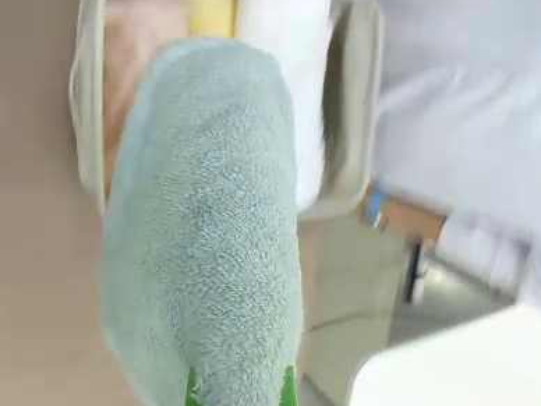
Pixel (36, 83) appears at a camera distance of four hundred seventy-three millimetres.
Pixel (95, 6) appears at a camera distance of three hundred seventy millimetres.
Pixel (77, 123) appears at a camera distance of four hundred eighty-five millimetres.
Pixel (495, 13) appears at a camera distance of four hundred seventy-four millimetres.
Pixel (446, 187) appears at a camera distance of five hundred ninety-two millimetres.
Pixel (84, 373) appears at a camera distance of five hundred eighty-nine millimetres.
